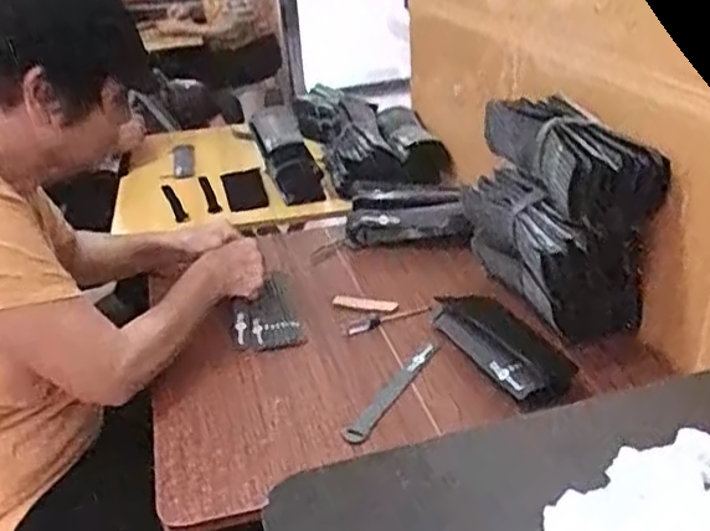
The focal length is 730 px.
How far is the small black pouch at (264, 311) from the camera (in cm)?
93.5
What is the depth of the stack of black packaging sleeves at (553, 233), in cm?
87.4
